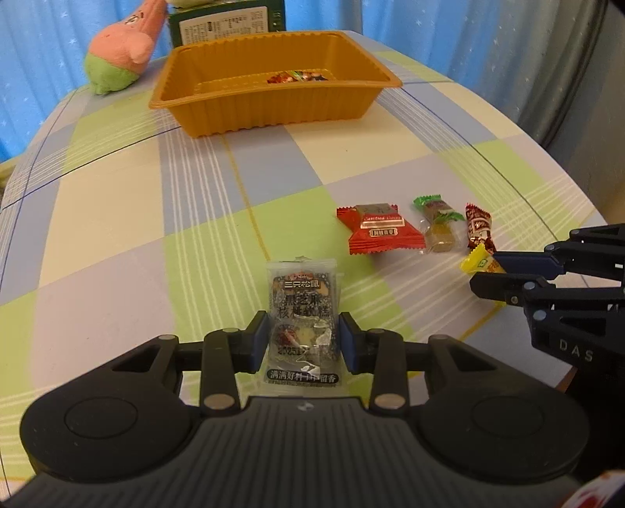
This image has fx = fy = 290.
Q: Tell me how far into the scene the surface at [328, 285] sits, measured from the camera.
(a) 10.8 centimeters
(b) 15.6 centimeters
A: b
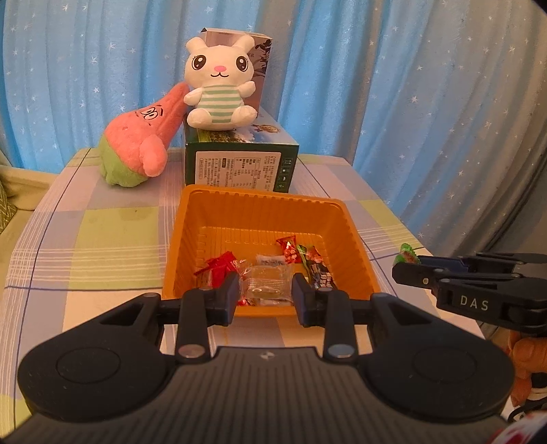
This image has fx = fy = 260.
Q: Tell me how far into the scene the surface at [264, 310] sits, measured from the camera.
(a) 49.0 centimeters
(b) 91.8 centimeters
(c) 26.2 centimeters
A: c
